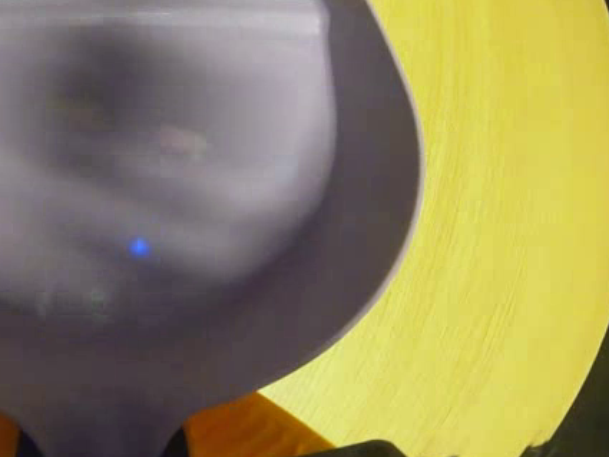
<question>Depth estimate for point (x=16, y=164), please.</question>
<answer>126 millimeters.</answer>
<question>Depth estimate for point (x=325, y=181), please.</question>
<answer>161 millimeters.</answer>
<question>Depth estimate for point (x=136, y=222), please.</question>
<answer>143 millimeters.</answer>
